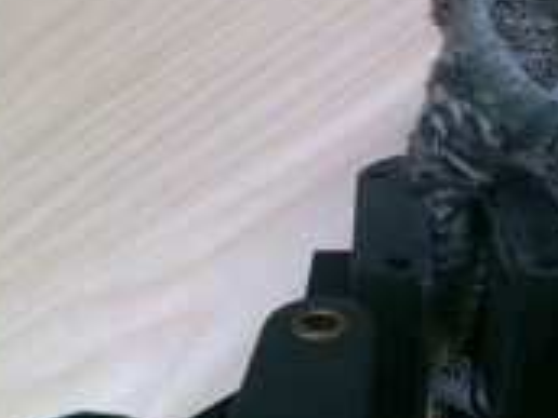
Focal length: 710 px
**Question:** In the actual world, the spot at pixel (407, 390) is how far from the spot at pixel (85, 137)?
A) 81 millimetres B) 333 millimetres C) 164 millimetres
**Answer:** C)

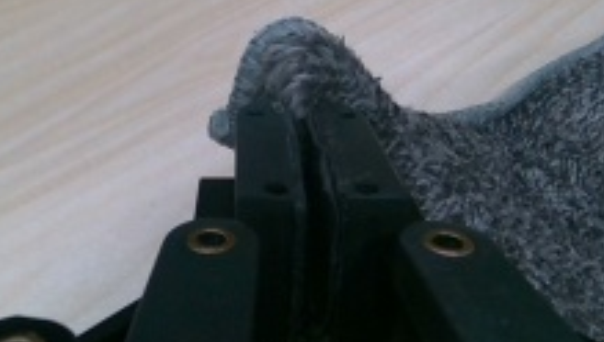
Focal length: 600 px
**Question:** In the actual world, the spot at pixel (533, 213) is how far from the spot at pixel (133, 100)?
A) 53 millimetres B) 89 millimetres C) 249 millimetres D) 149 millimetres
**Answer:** D)

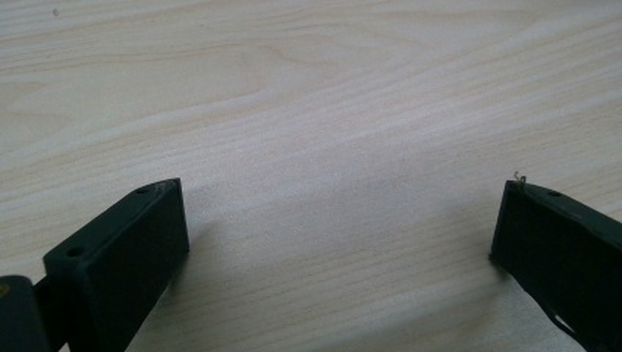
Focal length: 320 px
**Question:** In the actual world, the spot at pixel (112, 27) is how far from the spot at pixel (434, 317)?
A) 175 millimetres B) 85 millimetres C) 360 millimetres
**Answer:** A)

